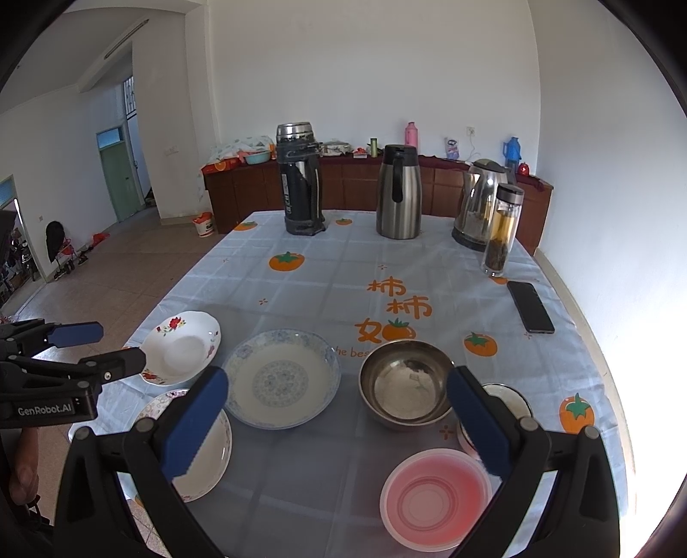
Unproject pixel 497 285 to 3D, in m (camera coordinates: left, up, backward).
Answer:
(-0.369, 0.019, -0.522)

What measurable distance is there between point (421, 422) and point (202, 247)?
3.028 m

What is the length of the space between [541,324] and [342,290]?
0.424m

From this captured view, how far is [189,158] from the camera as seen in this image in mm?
2817

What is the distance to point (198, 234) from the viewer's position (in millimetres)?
3058

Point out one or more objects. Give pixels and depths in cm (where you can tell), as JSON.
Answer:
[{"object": "blue-patterned plate", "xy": [281, 378], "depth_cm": 37.1}, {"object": "small white bowl", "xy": [509, 397]}, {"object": "steel bowl", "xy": [405, 384], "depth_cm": 32.2}, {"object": "pink plastic bowl", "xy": [436, 498], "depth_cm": 21.5}, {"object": "pink-rimmed plate", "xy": [202, 455]}, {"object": "red-flower plate", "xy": [180, 348], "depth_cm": 42.3}]

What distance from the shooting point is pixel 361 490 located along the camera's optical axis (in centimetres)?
23.8

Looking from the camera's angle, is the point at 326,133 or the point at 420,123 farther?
the point at 326,133

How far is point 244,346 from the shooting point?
0.393m

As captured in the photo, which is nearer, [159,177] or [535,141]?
[535,141]

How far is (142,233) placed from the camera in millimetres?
3495

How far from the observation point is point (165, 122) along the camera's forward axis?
2523mm

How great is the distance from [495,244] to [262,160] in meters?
2.560

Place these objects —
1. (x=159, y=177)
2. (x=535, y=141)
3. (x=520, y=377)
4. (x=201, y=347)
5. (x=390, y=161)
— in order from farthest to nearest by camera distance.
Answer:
(x=159, y=177) > (x=535, y=141) > (x=390, y=161) > (x=201, y=347) > (x=520, y=377)

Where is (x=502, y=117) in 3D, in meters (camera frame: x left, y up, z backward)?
(-1.658, 1.762, -1.784)

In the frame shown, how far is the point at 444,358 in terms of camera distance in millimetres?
316

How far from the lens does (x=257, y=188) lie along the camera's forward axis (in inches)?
97.88

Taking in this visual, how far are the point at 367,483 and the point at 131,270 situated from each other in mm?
3435
